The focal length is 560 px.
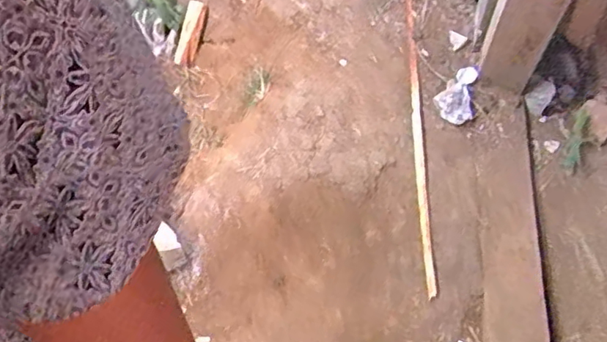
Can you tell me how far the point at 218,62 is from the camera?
4.753 ft

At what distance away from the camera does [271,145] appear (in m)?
1.22

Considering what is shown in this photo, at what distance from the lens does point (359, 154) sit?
1215mm

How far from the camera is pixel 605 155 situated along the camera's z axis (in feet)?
4.65

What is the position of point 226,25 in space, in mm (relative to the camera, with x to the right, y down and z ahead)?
(-195, -371, 1427)

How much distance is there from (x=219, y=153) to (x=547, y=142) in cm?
85.0

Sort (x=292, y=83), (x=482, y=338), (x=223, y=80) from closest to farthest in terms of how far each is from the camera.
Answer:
(x=482, y=338) < (x=292, y=83) < (x=223, y=80)

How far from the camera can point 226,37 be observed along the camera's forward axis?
56.00 inches

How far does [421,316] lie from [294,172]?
0.41 meters

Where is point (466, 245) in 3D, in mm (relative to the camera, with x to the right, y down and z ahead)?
(356, 162, 1221)

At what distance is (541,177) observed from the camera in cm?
143.9

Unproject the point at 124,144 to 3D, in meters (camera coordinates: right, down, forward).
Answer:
(-0.090, -0.013, 0.280)

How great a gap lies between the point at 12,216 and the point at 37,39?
81 mm

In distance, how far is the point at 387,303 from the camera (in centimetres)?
118.0

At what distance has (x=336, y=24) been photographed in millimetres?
1384

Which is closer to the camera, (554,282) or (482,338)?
(482,338)

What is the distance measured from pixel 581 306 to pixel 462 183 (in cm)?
39.6

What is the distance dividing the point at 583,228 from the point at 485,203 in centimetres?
30.5

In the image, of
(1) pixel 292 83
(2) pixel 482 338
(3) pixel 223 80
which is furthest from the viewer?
(3) pixel 223 80

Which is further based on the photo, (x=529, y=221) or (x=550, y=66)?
(x=550, y=66)

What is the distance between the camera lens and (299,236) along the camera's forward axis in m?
1.16

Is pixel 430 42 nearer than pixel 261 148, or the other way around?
pixel 261 148

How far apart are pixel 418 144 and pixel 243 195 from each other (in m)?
0.43
